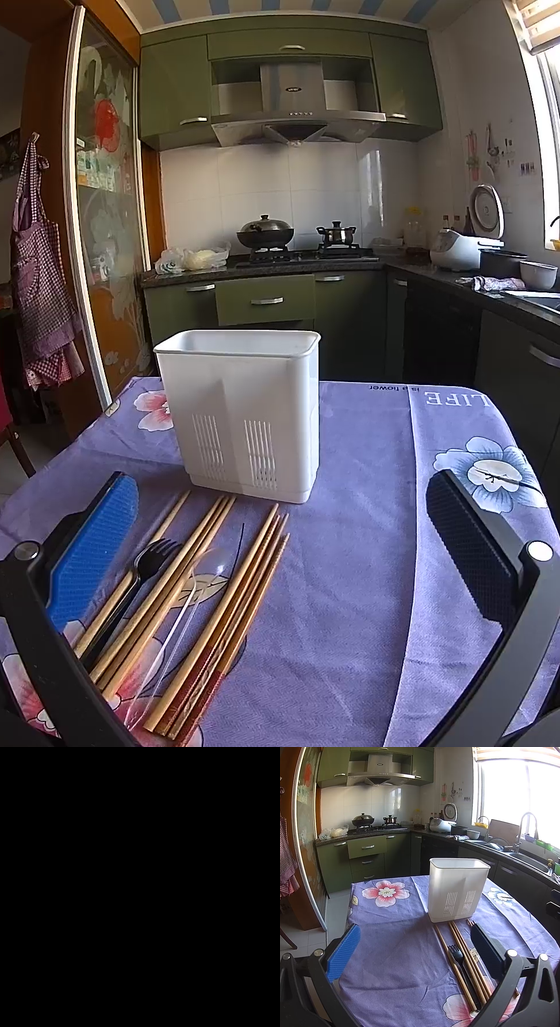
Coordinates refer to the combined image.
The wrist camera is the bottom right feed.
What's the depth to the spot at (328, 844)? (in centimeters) 121 cm.
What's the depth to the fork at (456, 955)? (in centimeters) 24 cm.
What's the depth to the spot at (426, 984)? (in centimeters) 19 cm.
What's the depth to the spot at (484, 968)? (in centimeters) 22 cm.
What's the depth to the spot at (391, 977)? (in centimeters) 20 cm.
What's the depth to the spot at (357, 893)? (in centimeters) 43 cm.
